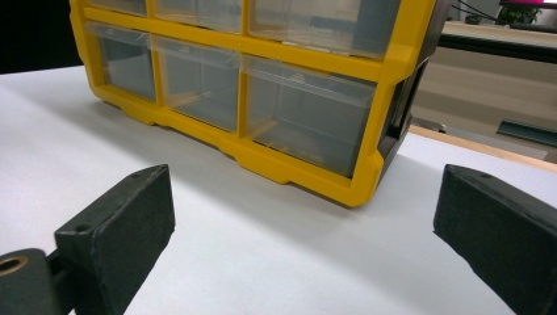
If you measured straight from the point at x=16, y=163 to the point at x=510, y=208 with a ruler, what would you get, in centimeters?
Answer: 34.6 cm
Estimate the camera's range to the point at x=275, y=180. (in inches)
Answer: 10.3 in
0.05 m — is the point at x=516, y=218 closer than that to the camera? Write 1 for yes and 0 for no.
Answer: 0
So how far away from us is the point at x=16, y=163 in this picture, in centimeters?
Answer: 25.5 cm
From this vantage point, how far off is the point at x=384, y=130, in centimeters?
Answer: 22.1 cm
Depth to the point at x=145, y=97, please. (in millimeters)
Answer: 352 mm
